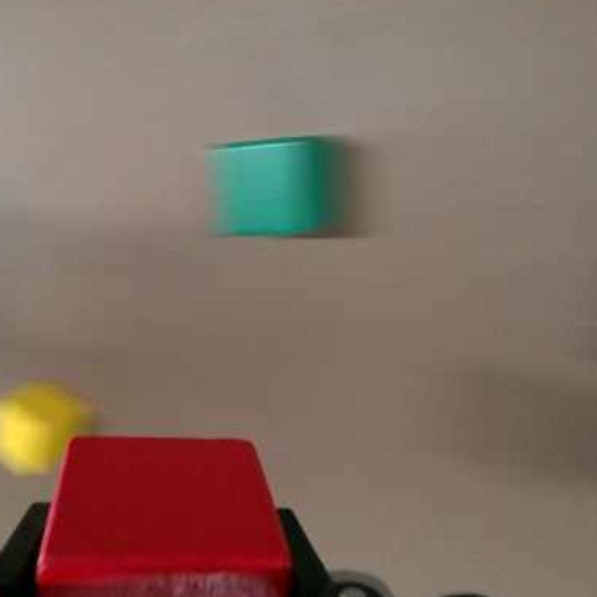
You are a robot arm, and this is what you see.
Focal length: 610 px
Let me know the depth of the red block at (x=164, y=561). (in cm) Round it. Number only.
12
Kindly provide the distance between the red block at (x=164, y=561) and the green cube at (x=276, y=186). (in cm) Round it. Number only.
23
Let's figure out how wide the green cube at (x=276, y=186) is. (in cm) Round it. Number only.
5
